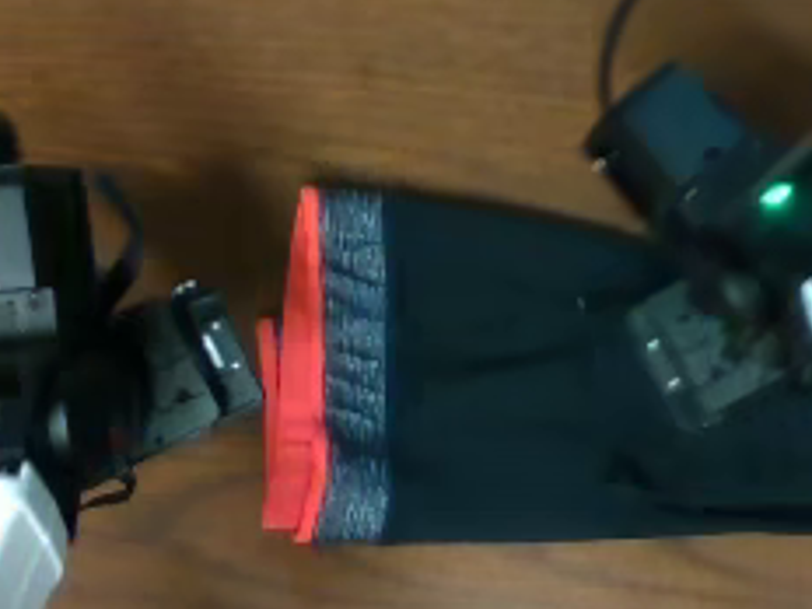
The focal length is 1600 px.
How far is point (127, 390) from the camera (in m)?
0.689
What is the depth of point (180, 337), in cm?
73.2
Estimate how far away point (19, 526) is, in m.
0.524
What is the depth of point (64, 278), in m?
0.634
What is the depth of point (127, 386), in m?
0.691
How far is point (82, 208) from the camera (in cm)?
64.9
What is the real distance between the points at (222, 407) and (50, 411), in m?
0.195
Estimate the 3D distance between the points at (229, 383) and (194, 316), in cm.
3.7
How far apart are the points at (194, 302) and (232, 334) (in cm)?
2.5
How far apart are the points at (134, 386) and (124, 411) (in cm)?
2.5
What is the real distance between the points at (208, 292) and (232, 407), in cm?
5.6
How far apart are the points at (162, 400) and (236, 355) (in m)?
0.041
